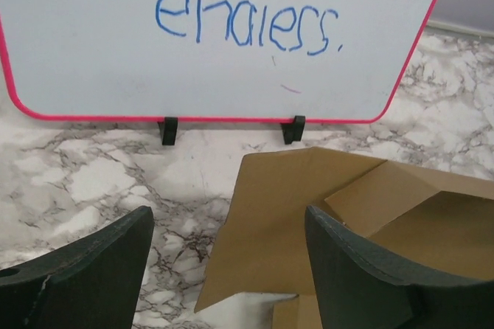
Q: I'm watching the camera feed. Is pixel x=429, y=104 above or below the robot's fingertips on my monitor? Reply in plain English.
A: In the image, pixel x=429, y=104 is above the robot's fingertips.
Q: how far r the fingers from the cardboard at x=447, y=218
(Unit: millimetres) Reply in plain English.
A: The gap between the jaw tips and the cardboard at x=447, y=218 is about 258 mm.
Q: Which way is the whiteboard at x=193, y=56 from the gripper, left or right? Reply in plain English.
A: Compared with the jaws, the whiteboard at x=193, y=56 is off to the left.
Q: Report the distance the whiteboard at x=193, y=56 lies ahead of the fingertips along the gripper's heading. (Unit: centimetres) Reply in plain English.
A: In the pointing direction, the distance still to close between the jaws and the whiteboard at x=193, y=56 is 19.2 cm.
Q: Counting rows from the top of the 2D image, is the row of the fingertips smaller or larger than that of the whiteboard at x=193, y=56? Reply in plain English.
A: The row number is larger for the fingertips.
